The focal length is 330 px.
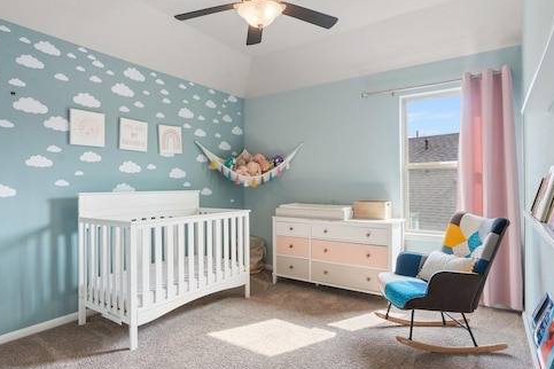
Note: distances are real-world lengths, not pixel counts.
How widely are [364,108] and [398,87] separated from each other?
0.37 metres

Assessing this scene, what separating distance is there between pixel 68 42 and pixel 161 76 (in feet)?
2.89

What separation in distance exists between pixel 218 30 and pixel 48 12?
136cm

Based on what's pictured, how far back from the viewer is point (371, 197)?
3.44m

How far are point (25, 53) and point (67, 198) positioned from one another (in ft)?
3.49

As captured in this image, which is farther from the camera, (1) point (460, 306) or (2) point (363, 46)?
(2) point (363, 46)

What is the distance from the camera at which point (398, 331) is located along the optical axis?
238cm

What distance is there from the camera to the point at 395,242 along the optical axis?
300 centimetres

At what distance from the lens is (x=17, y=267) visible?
2.20m

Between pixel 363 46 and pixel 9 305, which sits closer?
pixel 9 305

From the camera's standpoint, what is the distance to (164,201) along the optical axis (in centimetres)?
314

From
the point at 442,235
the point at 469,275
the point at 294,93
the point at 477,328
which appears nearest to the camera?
the point at 469,275

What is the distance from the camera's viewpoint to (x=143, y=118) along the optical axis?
10.1ft

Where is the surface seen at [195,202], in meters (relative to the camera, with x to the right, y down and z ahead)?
(-0.87, 0.19, 3.50)

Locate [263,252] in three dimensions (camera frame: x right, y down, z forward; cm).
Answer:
(-17, 82, 403)

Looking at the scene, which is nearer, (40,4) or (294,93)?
(40,4)

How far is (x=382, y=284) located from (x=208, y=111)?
2567mm

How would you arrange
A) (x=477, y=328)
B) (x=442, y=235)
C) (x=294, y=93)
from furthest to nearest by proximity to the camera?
1. (x=294, y=93)
2. (x=442, y=235)
3. (x=477, y=328)

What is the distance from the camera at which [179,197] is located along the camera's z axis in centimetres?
330

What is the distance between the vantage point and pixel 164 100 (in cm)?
327

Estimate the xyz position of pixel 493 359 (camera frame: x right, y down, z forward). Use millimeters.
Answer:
(1256, 1019, 2015)

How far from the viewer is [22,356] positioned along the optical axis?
193cm

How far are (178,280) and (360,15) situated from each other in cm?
258
